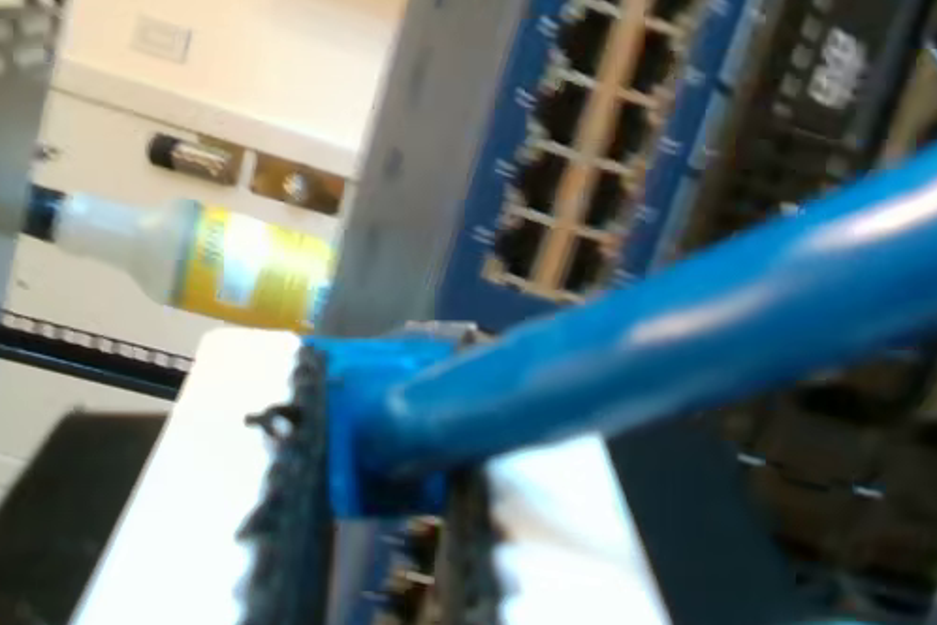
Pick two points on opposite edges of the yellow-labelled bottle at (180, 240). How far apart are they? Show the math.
Physical span ≈ 6.8 cm
Opposite edges: (163, 304), (192, 199)
Span in pixels = √((192 - 163)² + (304 - 199)²) = 109 px
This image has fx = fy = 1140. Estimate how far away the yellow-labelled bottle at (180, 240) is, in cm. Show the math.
Depth = focal length · physical span / span in pixels = 1140 · 6.8 / 109 = 71.1 cm
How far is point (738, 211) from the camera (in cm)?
23.4
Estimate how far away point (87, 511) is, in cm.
7.7
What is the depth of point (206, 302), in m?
0.712
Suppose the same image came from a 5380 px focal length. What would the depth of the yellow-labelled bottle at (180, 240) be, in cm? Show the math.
Depth = focal length · physical span / span in pixels = 5380 · 6.8 / 109 = 335.6 cm
